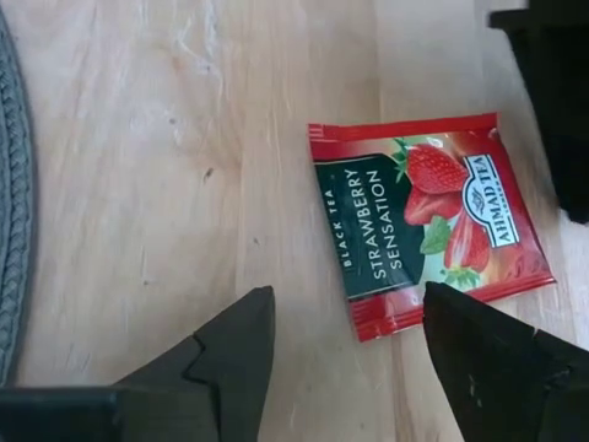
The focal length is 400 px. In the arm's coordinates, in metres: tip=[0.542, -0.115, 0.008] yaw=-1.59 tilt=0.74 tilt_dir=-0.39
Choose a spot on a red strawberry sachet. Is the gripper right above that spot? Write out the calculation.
Red strawberry sachet: pixel (428, 221)
Where the gripper would land: (341, 295)
Offset right in the picture ≈ 0.030 m
Offset up in the picture ≈ 0.025 m
Picture right, in the arm's axes = (cos(yaw), sin(yaw)) = (cos(-1.59), sin(-1.59)) = (-0.019, -1.000)
Picture up, in the arm's axes = (-sin(yaw), cos(yaw)) = (1.000, -0.019)
Move = offset right * picture right + offset up * picture up = 0.030 * (-0.019, -1.000) + 0.025 * (1.000, -0.019) = (0.024, -0.030) m
Target = tip + move = (0.542, -0.115) + (0.024, -0.030) = (0.566, -0.145) m
Length of the move = sqrt(0.024^2 + (-0.030)^2) = 0.038 m
Lined up (within 0.02 m)? 0.038 >= 0.02, so no
